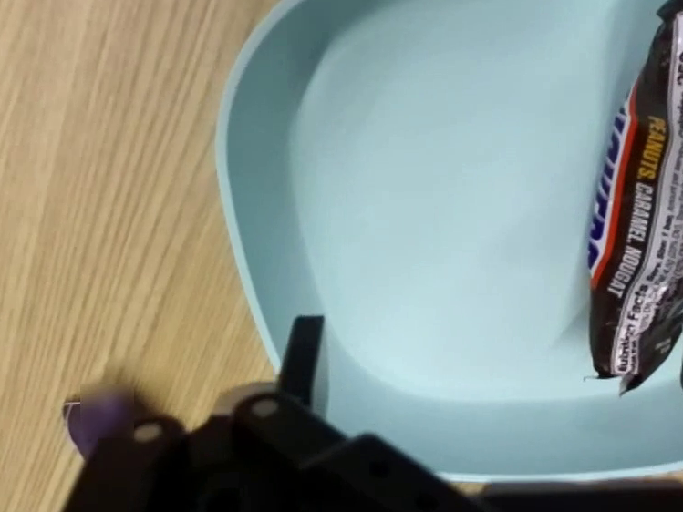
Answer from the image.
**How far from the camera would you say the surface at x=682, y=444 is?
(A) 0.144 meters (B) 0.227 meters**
B

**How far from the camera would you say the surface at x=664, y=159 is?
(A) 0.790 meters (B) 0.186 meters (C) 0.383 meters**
B

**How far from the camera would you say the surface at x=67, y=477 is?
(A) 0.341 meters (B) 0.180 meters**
A

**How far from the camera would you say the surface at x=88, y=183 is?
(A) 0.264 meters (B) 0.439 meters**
A

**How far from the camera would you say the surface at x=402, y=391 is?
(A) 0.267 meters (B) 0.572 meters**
A

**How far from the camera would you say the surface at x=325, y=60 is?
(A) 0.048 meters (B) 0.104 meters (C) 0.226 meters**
C

